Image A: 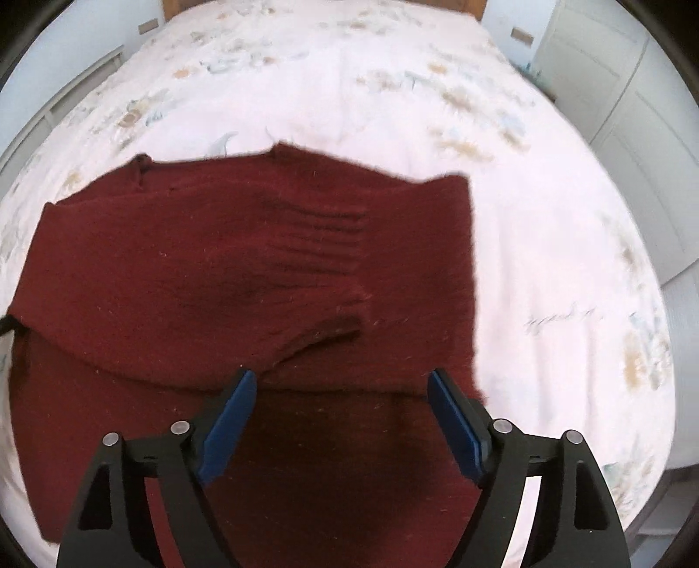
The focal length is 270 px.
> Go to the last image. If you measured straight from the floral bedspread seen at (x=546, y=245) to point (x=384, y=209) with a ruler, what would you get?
approx. 7.1 inches
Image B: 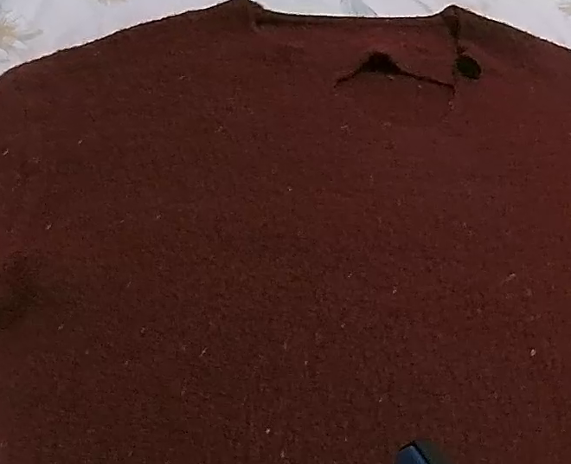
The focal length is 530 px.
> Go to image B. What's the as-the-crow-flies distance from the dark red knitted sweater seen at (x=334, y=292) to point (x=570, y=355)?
approx. 5.9 inches
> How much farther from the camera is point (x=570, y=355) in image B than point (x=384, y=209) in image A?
3.1 inches
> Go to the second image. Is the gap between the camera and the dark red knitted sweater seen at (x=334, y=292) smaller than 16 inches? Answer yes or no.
yes
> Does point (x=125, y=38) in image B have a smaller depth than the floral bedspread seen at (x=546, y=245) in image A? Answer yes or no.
no
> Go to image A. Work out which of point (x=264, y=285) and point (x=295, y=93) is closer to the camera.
point (x=264, y=285)
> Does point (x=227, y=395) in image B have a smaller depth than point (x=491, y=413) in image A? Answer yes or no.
no
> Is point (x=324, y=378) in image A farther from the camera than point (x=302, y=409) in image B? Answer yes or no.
no
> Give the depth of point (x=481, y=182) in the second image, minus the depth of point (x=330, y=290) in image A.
6.1 inches
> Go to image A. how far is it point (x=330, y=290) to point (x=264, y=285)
approx. 1.7 inches
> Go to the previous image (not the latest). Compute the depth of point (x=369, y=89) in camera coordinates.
approx. 12.0 inches
